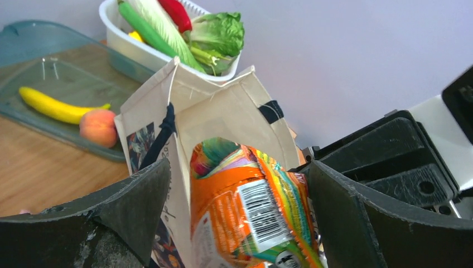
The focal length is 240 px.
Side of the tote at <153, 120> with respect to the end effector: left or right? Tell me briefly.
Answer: To line up with the tote at <153, 120>, the gripper must shift left.
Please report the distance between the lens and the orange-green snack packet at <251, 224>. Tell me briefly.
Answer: Along the camera's viewing axis, the orange-green snack packet at <251, 224> is 11.3 centimeters out.
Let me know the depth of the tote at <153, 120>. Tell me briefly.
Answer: The distance between the lens and the tote at <153, 120> is 33.3 centimeters.
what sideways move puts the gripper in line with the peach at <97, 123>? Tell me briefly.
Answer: The lateral offset of the peach at <97, 123> from the gripper fingertips is 27.9 centimeters left.
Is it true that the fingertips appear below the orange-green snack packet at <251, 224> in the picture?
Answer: No.
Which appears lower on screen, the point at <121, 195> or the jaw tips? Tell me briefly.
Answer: The point at <121, 195> is lower in the picture.
